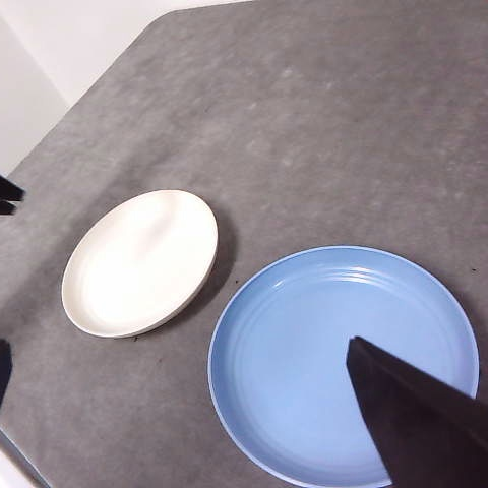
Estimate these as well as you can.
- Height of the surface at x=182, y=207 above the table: 1.6 cm
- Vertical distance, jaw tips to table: 26.7 cm
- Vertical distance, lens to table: 36.9 cm
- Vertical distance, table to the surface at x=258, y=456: 1.6 cm
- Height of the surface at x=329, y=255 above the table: 2.1 cm
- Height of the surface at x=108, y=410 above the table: 0.0 cm
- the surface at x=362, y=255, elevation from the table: 2.1 cm
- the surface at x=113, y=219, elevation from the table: 1.7 cm
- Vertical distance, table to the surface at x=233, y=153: 0.0 cm
